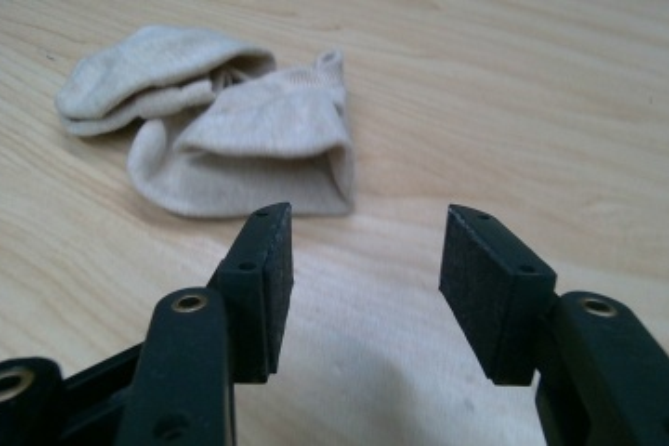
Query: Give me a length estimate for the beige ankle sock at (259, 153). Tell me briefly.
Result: Somewhere around 0.088 m.
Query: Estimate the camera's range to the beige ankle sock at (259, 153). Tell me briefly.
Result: About 0.151 m from the camera.
